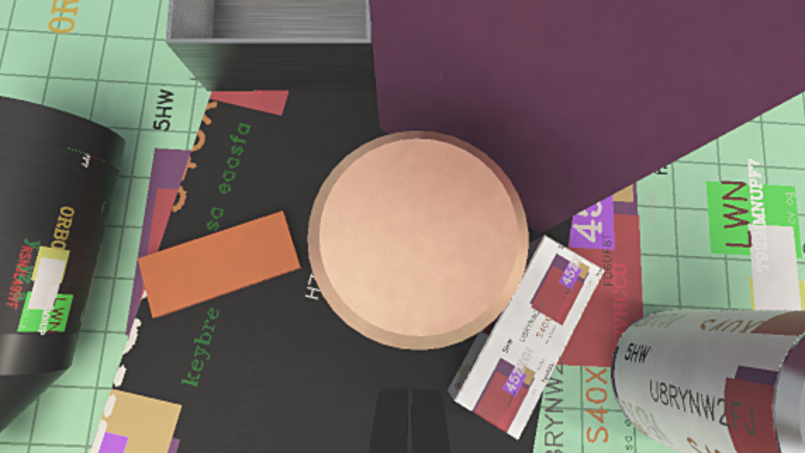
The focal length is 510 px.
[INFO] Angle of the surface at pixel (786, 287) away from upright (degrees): 90
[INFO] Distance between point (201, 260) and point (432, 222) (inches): 6.3
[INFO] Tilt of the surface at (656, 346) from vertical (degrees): 0
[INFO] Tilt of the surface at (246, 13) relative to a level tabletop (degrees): 0
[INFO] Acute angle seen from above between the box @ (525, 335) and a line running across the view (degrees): 59
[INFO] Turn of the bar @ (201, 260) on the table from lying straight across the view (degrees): 19
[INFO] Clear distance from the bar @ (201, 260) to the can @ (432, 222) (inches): 0.9
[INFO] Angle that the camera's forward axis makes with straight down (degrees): 9
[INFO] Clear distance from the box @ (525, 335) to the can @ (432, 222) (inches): 0.6
